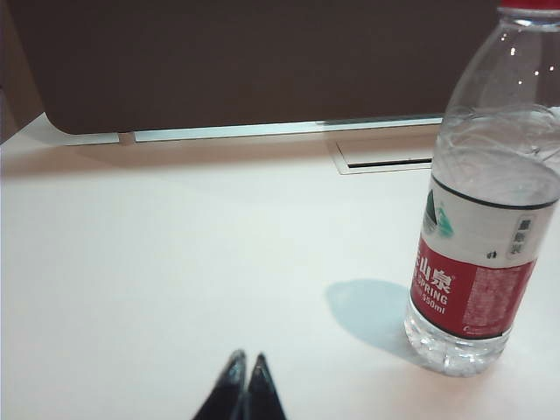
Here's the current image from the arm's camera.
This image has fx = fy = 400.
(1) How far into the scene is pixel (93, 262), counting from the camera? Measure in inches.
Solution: approximately 14.6 in
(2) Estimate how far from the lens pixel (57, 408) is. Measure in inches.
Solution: approximately 9.7 in
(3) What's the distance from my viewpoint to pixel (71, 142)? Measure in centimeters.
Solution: approximately 63.3 cm
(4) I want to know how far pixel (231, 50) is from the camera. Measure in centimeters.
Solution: approximately 54.7 cm
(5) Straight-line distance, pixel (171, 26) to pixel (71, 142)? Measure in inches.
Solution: approximately 10.1 in
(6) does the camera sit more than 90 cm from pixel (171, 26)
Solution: no
